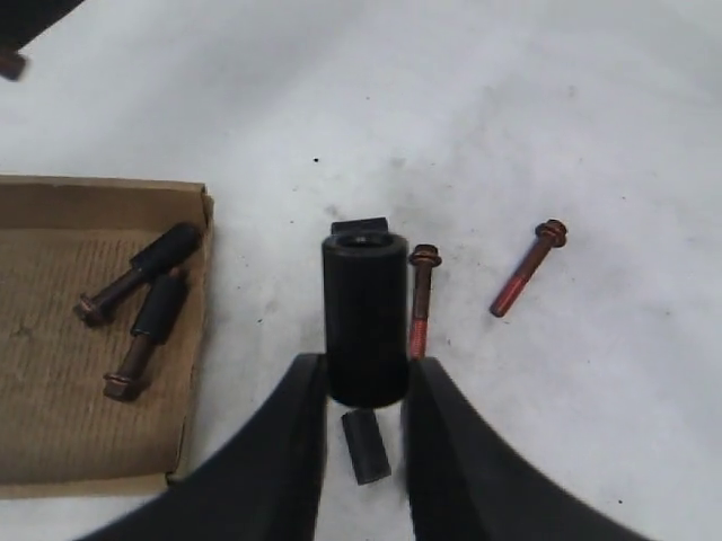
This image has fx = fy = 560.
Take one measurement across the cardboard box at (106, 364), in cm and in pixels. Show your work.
True size ≈ 15.0 cm
Edges: (106, 179), (106, 491)
Size in the image = 491 − 179 = 312 px
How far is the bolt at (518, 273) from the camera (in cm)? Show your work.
True size ≈ 6.8 cm
Edges: (491, 305), (561, 223)
Size in the image = √((561 − 491)² + (305 − 223)²) = 108 px
Distance from the camera = focal length × true size / size in the image = 560 × 6.8 / 108 = 35.3 cm
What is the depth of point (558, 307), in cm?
32.9
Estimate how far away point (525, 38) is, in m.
0.428
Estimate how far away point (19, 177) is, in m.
0.285
